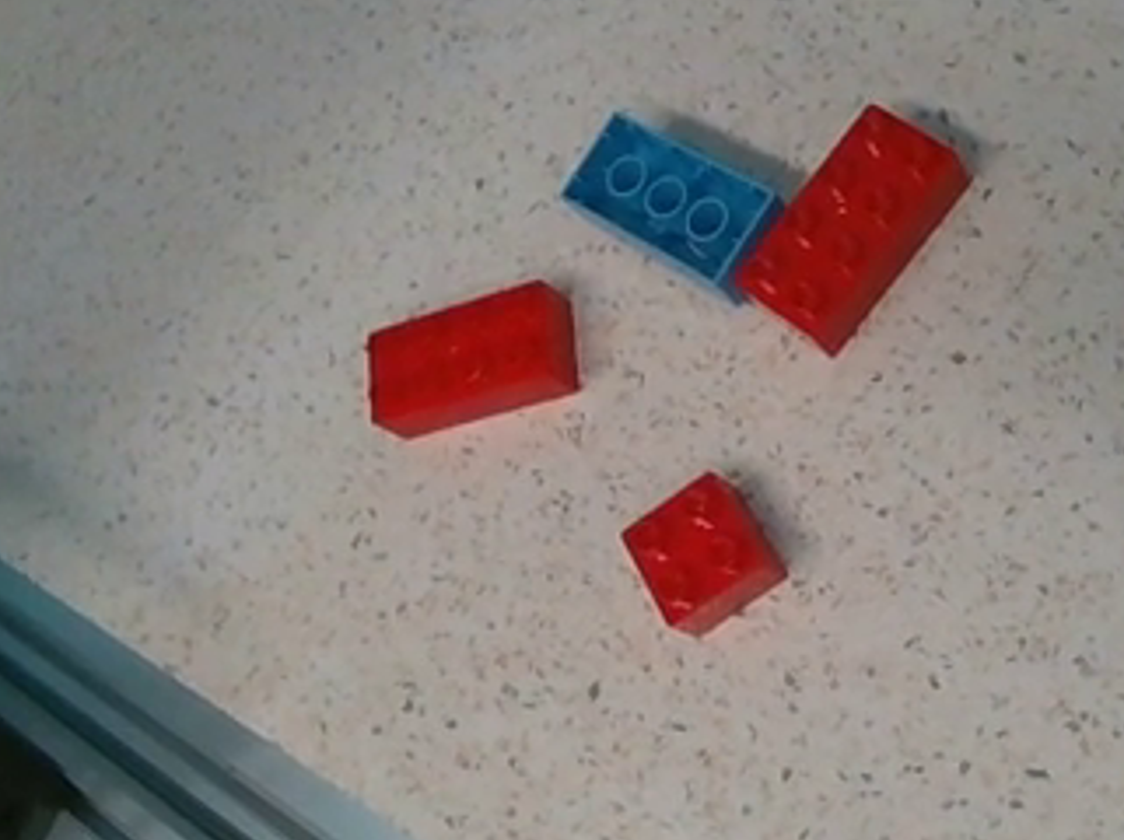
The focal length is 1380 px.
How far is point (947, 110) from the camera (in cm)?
39.3
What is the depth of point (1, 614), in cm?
49.9
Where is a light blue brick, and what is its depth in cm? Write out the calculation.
Pixel: (646, 183)
Endpoints: (648, 251), (702, 157)
Size in the image = √((702 − 648)² + (251 − 157)²) = 108 px
Physical size ≈ 3.2 cm
Distance from the camera = focal length × physical size ÷ size in the image = 1380 × 3.2 ÷ 108 = 40.9 cm
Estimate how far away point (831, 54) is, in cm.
41.5
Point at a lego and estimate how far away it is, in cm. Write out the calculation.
Pixel: (856, 225)
Endpoints: (783, 316), (925, 134)
Size in the image = √((925 − 783)² + (316 − 134)²) = 231 px
Physical size ≈ 6.3 cm
Distance from the camera = focal length × physical size ÷ size in the image = 1380 × 6.3 ÷ 231 = 37.6 cm
